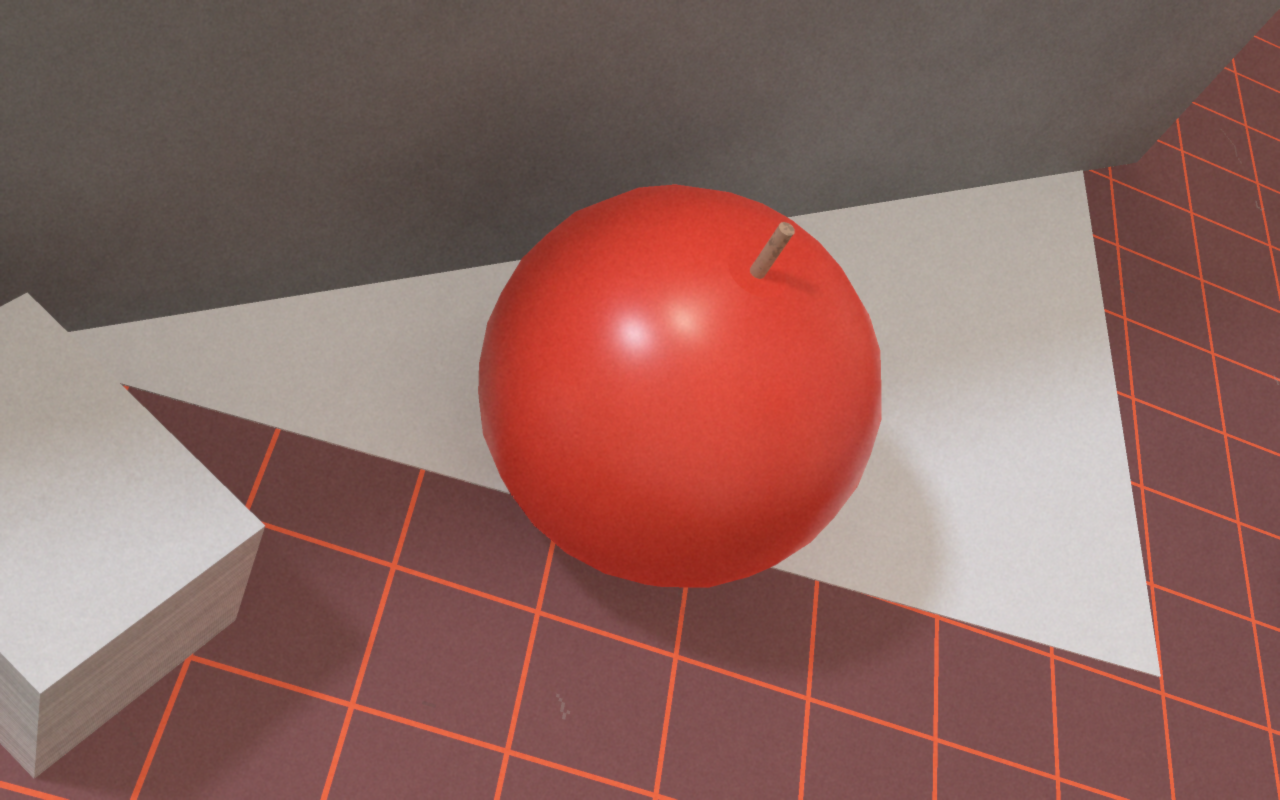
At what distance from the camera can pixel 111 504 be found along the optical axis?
185mm

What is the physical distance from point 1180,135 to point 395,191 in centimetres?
25.3

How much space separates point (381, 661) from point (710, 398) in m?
0.069

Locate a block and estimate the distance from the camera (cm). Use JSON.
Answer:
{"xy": [98, 543], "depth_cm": 18.1}

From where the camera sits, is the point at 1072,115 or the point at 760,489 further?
the point at 1072,115

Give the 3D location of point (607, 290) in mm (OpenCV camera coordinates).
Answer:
(-5, -16, 204)

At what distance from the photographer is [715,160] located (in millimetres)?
278

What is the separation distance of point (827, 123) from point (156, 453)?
155 mm

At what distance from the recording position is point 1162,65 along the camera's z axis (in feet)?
1.095

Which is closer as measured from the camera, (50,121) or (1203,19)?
(50,121)

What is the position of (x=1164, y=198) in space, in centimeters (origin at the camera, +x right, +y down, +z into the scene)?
(14.1, -5.4, 37.3)

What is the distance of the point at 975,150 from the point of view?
1.073 feet

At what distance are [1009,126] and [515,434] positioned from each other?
169mm

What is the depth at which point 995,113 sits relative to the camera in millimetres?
315

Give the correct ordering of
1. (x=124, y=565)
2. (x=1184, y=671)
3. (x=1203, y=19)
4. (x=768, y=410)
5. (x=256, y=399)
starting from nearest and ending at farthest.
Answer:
(x=124, y=565) < (x=768, y=410) < (x=256, y=399) < (x=1184, y=671) < (x=1203, y=19)

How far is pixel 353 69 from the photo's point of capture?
20.8 cm

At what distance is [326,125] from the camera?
21.6 cm

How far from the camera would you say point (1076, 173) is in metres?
0.364
